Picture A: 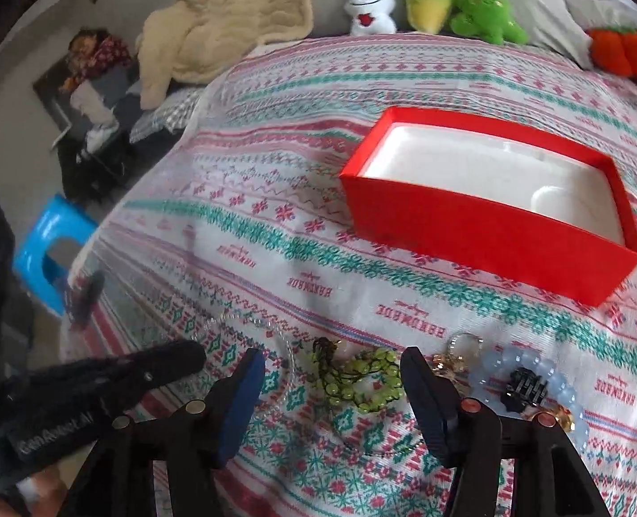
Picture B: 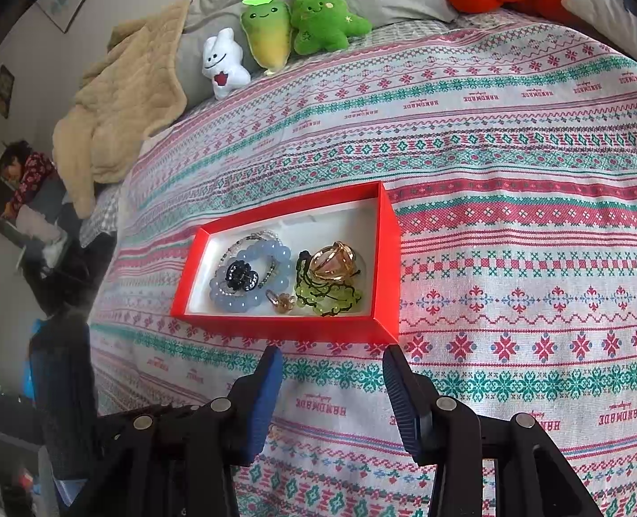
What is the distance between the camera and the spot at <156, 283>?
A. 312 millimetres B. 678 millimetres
A
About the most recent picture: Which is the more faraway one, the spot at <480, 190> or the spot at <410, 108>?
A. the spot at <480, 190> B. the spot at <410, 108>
B
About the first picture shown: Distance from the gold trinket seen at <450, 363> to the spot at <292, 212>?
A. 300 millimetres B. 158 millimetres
B
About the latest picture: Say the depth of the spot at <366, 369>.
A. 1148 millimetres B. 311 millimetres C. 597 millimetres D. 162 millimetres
D
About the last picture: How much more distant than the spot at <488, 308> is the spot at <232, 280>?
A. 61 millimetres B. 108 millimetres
A
